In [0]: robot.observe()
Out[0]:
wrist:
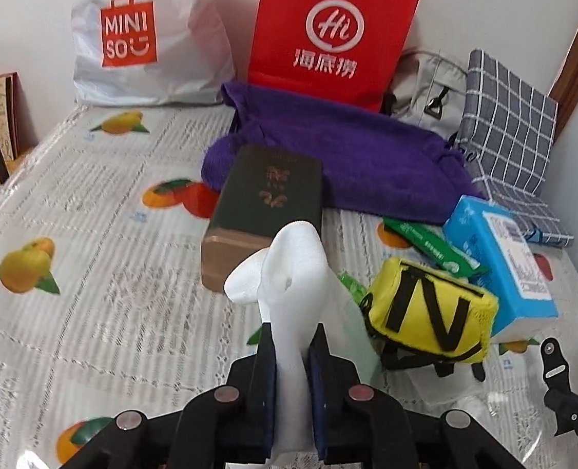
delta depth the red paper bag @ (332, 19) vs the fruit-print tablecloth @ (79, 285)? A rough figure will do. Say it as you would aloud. Seventeen centimetres
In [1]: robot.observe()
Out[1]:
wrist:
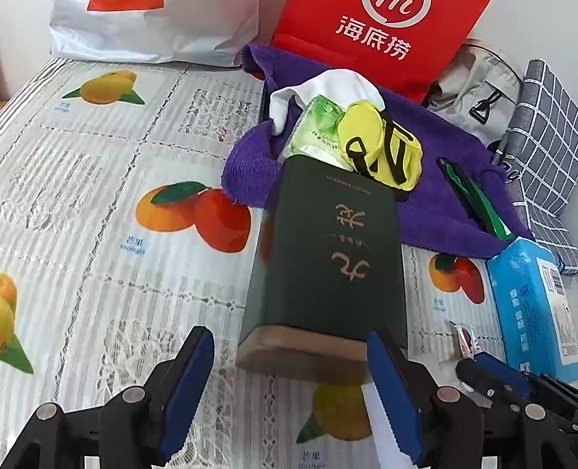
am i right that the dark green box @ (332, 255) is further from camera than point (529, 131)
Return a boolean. False
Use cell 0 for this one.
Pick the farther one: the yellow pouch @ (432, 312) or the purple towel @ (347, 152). The purple towel
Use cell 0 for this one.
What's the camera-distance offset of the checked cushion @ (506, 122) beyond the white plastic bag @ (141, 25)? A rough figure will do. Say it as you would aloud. Thirteen centimetres
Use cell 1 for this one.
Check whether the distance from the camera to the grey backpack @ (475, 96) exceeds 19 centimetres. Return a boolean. True
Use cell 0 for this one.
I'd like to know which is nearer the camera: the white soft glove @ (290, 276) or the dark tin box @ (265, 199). The white soft glove
